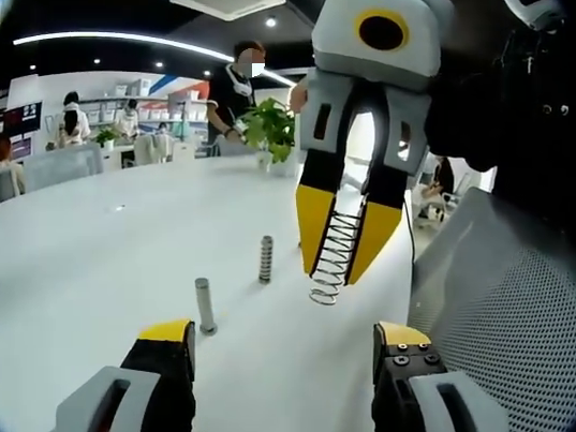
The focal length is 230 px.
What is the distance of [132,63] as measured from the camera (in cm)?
290.5

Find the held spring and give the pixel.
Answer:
[335,256]

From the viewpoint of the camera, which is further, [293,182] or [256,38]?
[256,38]

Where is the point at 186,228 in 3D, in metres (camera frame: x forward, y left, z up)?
(0.378, 0.183, -0.023)

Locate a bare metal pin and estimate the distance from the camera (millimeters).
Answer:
[204, 304], 167 millimeters

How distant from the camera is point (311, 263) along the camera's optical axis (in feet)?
0.39

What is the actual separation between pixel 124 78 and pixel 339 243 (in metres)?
5.21

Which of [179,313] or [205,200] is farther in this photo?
[205,200]

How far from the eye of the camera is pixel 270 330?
0.639ft

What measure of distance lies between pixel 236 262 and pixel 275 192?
0.40 m

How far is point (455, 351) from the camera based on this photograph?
0.453 feet

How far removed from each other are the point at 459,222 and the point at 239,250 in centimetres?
34.1

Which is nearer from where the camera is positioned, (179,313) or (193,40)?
(179,313)

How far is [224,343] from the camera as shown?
0.17 m

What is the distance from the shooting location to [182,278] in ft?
0.82

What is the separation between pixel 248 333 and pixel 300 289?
92 millimetres

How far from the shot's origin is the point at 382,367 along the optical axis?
0.236 ft

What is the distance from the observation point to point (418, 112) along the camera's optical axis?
117 millimetres

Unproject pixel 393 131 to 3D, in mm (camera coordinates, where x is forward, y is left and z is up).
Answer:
(118, -62, 51)
